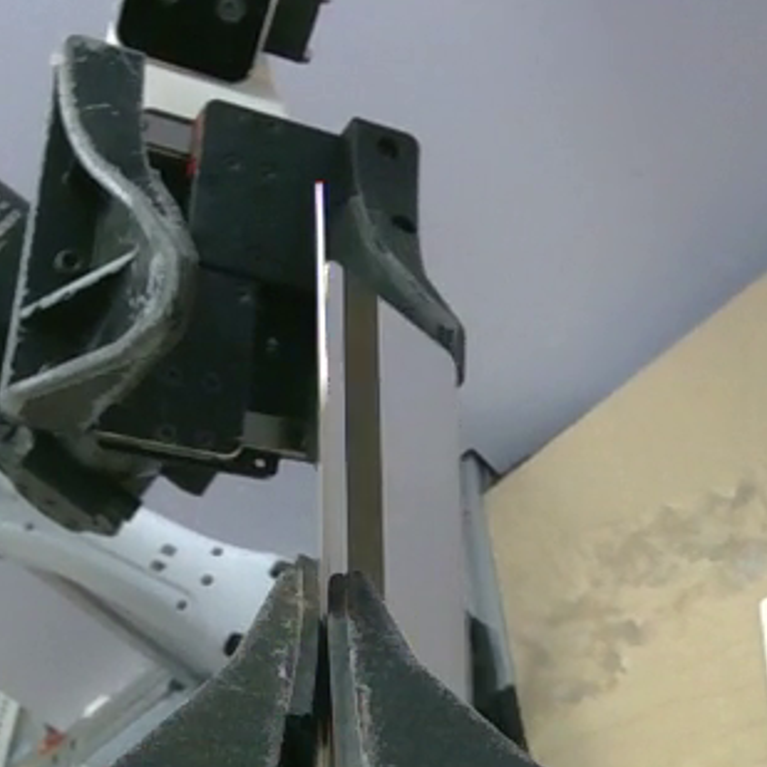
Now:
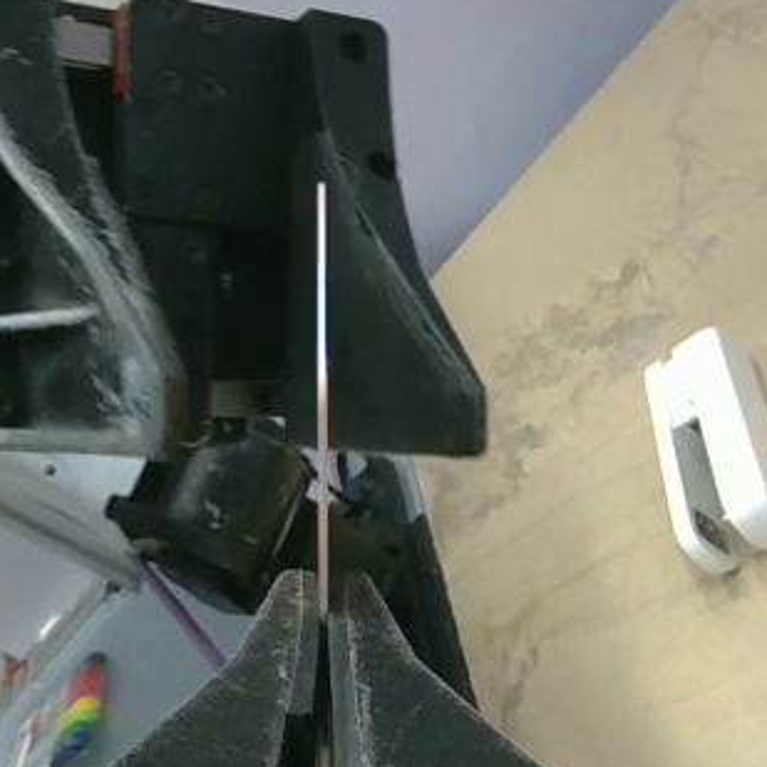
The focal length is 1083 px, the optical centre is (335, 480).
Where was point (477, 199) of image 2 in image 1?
[594, 383]
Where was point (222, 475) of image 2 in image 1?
hidden
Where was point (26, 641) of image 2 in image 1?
[70, 715]
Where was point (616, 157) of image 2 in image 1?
[740, 375]
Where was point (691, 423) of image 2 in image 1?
out of view
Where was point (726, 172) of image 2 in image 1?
out of view
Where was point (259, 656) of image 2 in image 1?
on the gripper
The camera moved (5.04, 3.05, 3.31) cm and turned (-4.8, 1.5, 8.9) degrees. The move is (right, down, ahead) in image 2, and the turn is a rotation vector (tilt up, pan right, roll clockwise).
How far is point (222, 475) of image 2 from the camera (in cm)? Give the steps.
Match in image 1: hidden, so can't triangulate
Depth by eye ≈ 50.2 cm
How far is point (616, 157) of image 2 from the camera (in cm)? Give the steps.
Match in image 1: (740, 375)
Lens distortion: small
Without the rotation = (740, 375) rotated by (4.8, -1.5, -8.9) degrees = (685, 224)
Disparity in x = 685 − 616 = 69 px
Pixels from centre = 685 − 335 = 350 px
Depth = (focal length × move right − pixels from centre × move ahead) / disparity = (1083 × 5.04 − 350 × 3.31) / 69 = (5458.32 − 1158.5) / 69 = 4299.82 / 69 = 62.3 cm
